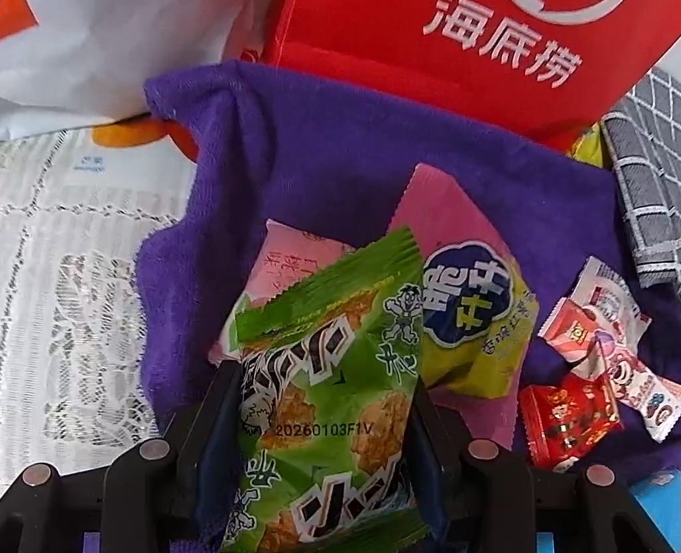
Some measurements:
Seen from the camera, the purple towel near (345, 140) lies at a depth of 206 mm.
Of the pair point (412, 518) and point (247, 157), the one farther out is point (247, 157).
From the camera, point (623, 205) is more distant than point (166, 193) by 74 mm.
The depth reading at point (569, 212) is 260 mm.
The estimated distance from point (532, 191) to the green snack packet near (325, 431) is 234 mm.
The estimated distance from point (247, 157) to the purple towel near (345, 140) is 57 mm.
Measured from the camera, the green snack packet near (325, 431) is 81 mm away.
